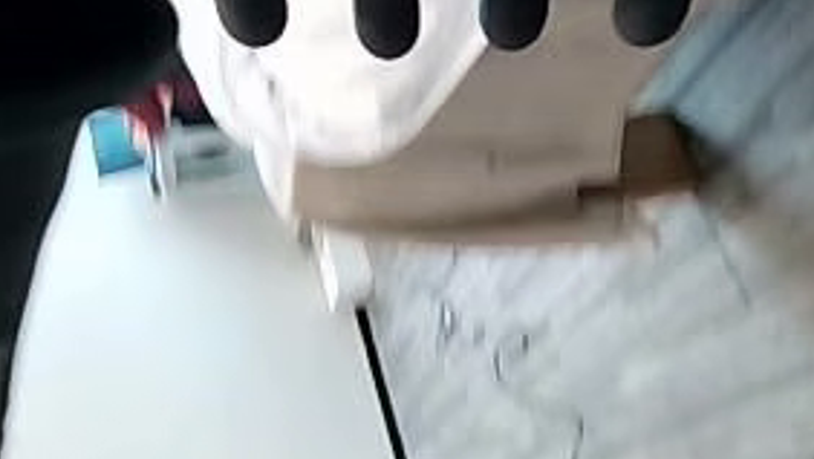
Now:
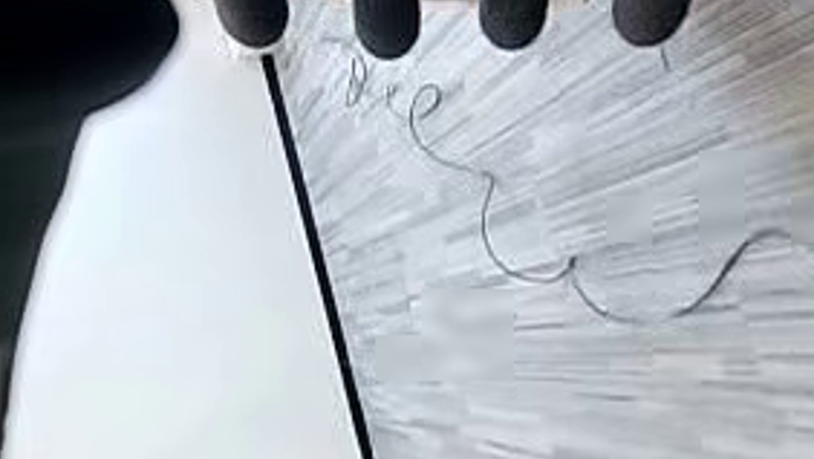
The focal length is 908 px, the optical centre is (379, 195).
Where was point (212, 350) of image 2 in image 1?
out of view
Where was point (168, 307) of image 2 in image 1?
out of view
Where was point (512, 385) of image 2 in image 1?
out of view
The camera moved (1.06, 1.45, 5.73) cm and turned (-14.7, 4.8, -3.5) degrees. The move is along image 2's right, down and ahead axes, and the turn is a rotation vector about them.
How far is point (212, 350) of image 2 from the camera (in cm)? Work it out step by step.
Same point in image 1: out of view, so can't triangulate
Depth ≈ 265.5 cm
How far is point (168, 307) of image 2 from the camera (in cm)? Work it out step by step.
Same point in image 1: out of view, so can't triangulate
Depth ≈ 264.5 cm
